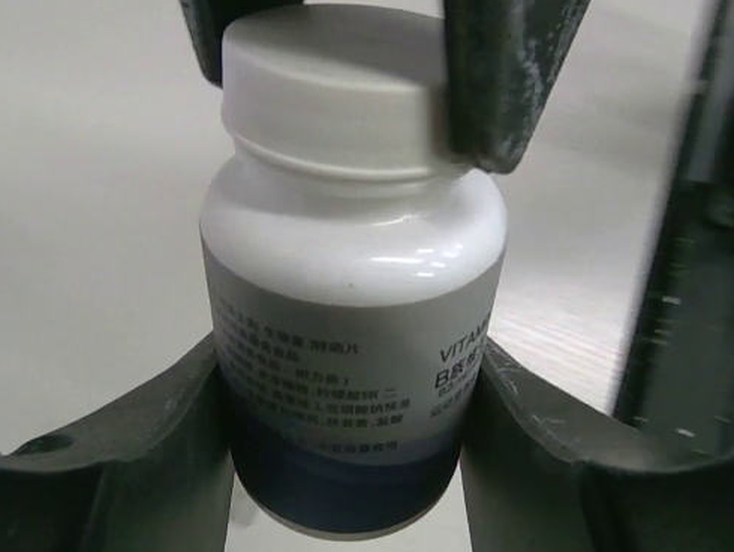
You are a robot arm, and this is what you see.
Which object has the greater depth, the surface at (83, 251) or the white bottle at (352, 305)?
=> surface at (83, 251)
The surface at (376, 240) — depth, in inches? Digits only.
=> 3.2
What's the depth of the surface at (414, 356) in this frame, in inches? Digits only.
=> 3.6
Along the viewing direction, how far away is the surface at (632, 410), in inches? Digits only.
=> 15.7
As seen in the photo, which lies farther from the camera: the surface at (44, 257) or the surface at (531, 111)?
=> surface at (44, 257)
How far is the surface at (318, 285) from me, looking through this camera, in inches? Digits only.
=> 3.2
